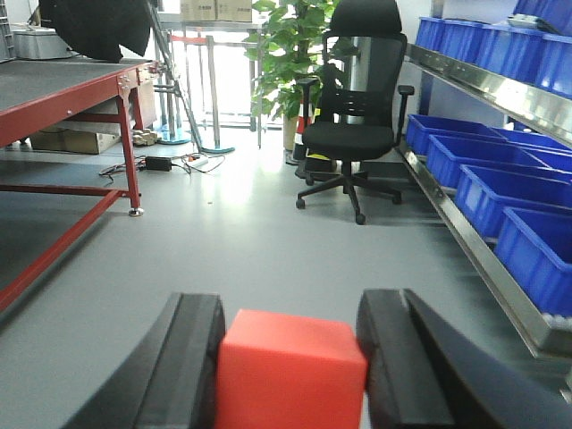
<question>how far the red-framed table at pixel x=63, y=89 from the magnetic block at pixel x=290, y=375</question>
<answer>~6.3 ft.</answer>
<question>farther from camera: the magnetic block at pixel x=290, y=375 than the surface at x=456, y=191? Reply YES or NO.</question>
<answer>NO.</answer>
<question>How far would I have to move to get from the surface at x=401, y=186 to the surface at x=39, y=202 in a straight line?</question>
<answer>~7.2 ft.</answer>
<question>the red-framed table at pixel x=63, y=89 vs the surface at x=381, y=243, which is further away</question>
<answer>The surface at x=381, y=243.</answer>
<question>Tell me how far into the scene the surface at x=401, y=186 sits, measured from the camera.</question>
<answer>~9.4 ft.</answer>
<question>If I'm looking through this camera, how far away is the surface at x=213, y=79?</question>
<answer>~10.8 ft.</answer>
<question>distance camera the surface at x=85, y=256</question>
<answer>~6.8 ft.</answer>
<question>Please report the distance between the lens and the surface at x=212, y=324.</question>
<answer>~0.3 ft.</answer>
